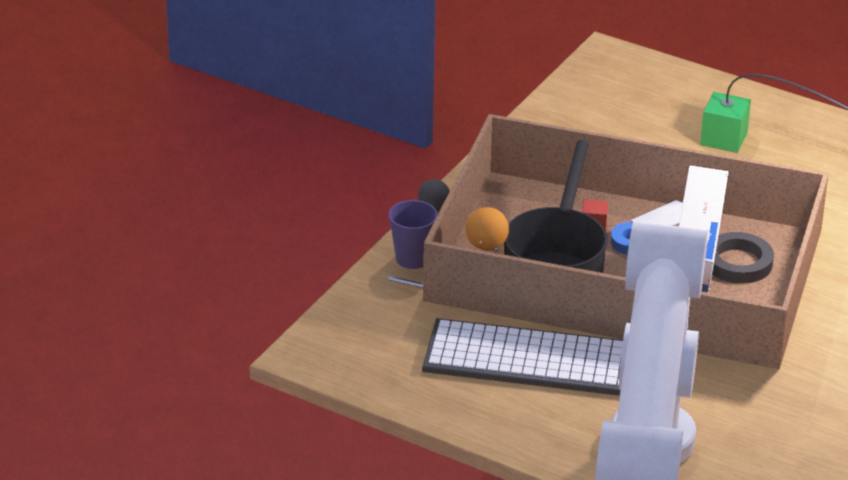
Is the keyboard near column 524, row 356 more than 2 metres from where the picture was taken? Return a boolean.

true

ok so the spot at column 495, row 103 and the spot at column 477, row 327, which one is further away from the camera in this shot

the spot at column 495, row 103

Straight-line distance, the ball near column 433, row 193 to the cup near column 411, row 231?

0.18 metres

From the camera, how far is the ball near column 433, row 193?

4.56 metres

